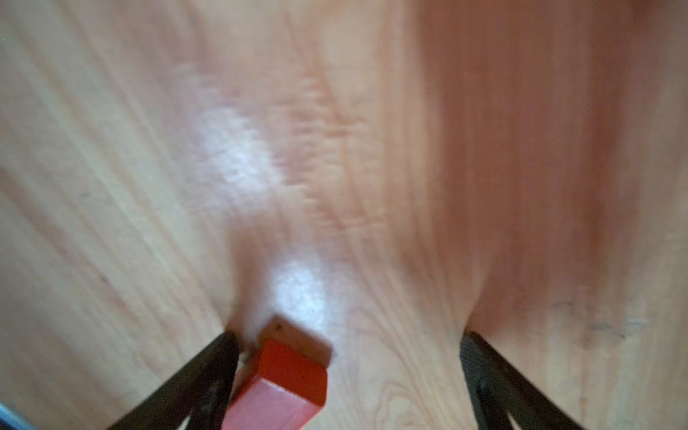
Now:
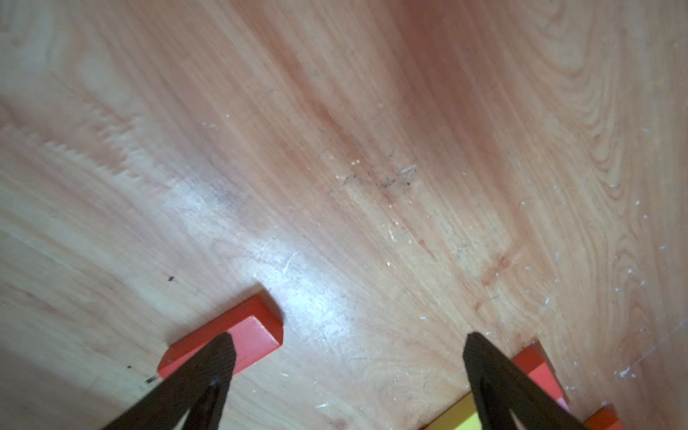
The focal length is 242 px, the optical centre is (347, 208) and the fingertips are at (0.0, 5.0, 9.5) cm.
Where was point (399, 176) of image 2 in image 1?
[620, 324]
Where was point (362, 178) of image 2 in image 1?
[576, 309]
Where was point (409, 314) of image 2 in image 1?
out of view
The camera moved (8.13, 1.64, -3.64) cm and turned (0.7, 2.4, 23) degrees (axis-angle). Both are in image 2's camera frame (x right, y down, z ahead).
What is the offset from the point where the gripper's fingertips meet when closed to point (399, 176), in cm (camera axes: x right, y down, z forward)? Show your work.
Match in image 1: (620, 324)
Lens distortion: small
Without the rotation = (620, 324) rotated by (-0.7, -2.4, -23) degrees = (621, 213)
Disparity in x = 621 − 399 = 222 px
Pixels from centre = 621 − 347 = 274 px
Depth = (focal length × move right − pixels from centre × move ahead) / disparity = (242 × 8.13 − 274 × (-3.64)) / 222 = (1967.46 − (-997.36)) / 222 = 2964.82 / 222 = 13.4 cm
Right of the camera = (x − centre x) × depth / focal length = (399 − 347) × 13.4 / 242 = 2.9 cm
Down from the camera = (y − centre y) × depth / focal length = (176 − 208) × 13.4 / 242 = -1.8 cm
Offset = (right, down, depth) − fingertips = (2.9, -1.8, 13.4) − (0.0, 5.0, 9.5) = (2.9, -6.8, 3.9) cm
Would closing now pinch that exact spot? no
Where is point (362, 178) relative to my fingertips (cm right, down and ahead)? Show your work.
Match in image 1: (576, 309)
Lens distortion: small
Without the rotation = (576, 309) rotated by (-0.7, -2.4, -23) degrees = (579, 216)
Disparity in x = 579 − 362 = 217 px
Pixels from centre = 579 − 347 = 232 px
Depth = (focal length × move right − pixels from centre × move ahead) / disparity = (242 × 8.13 − 232 × (-3.64)) / 217 = (1967.46 − (-844.48)) / 217 = 2811.94 / 217 = 13.0 cm
Right of the camera = (x − centre x) × depth / focal length = (362 − 347) × 13.0 / 242 = 0.8 cm
Down from the camera = (y − centre y) × depth / focal length = (178 − 208) × 13.0 / 242 = -1.6 cm
Offset = (right, down, depth) − fingertips = (0.8, -1.6, 13.0) − (0.0, 5.0, 9.5) = (0.8, -6.6, 3.5) cm
Would closing now pinch that exact spot? no
